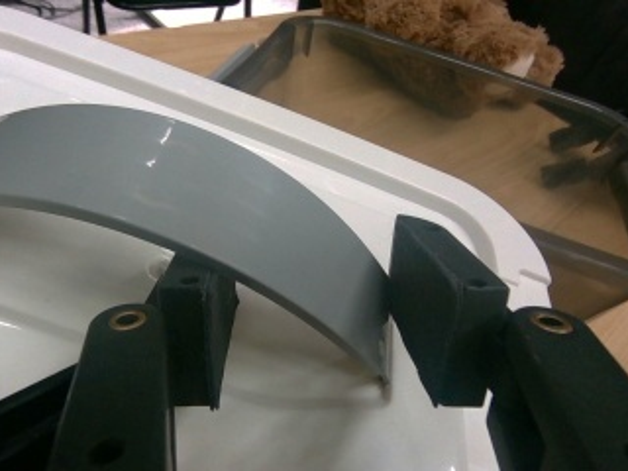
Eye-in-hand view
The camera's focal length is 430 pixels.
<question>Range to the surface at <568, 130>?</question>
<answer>30.8 cm</answer>
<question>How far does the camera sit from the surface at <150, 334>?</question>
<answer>6.4 cm</answer>
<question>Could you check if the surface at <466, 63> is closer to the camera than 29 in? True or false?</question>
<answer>true</answer>
